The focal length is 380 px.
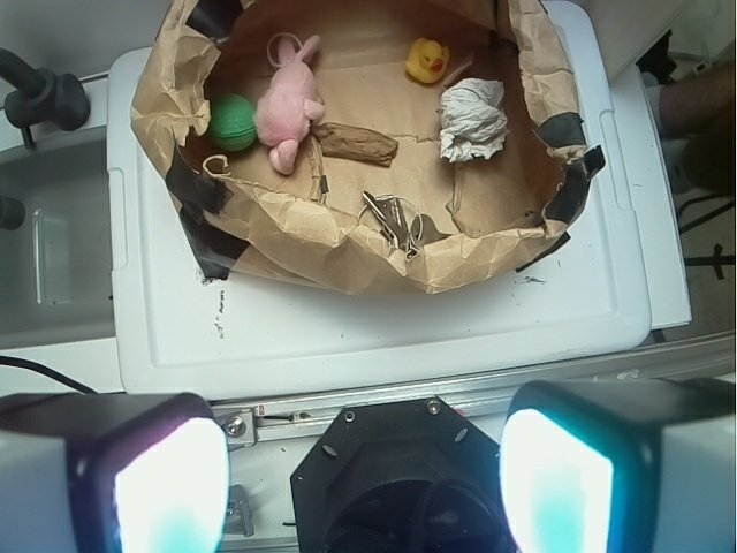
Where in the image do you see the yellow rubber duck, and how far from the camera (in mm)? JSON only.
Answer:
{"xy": [428, 59], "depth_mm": 283}

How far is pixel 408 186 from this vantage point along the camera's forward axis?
29.2 centimetres

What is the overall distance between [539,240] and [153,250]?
10.71 inches

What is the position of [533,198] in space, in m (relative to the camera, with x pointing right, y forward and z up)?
(0.135, 0.276, 0.061)

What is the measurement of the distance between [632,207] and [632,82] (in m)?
0.106

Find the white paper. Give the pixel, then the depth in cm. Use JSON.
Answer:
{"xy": [472, 119], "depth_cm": 25.8}

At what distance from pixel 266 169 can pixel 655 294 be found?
317mm

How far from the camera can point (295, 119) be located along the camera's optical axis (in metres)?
0.269

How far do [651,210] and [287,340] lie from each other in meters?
0.302

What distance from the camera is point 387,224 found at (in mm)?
286

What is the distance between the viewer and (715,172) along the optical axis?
446 millimetres

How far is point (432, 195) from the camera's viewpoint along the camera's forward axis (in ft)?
0.955

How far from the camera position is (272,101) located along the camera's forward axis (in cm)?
26.7

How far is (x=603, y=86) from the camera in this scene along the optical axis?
28.2 cm

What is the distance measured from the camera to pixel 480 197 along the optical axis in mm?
287

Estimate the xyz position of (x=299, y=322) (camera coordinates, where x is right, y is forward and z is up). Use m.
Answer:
(-0.038, 0.286, -0.030)

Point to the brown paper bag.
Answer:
[289,247]
